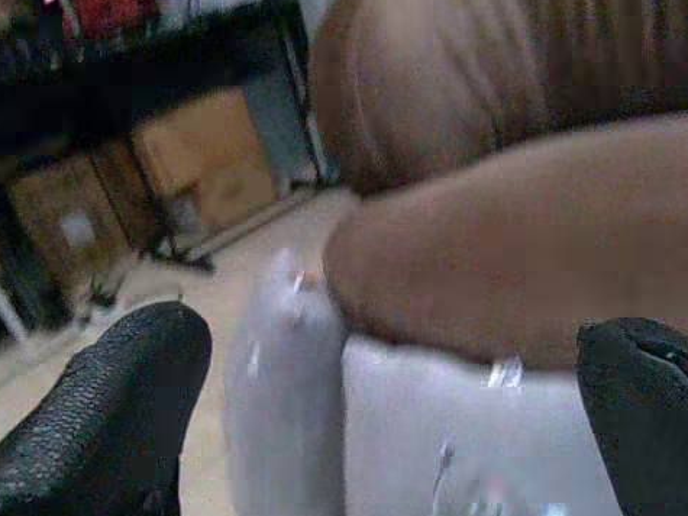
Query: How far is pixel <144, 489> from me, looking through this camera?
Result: Roughly 2.8 in
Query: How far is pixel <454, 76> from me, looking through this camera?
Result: Roughly 32.6 in
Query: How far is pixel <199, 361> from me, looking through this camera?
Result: Roughly 3.8 in
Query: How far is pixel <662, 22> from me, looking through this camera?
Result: Roughly 30.2 in
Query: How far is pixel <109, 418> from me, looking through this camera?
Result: Roughly 2.6 in
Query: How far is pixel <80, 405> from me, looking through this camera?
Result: Roughly 2.6 in
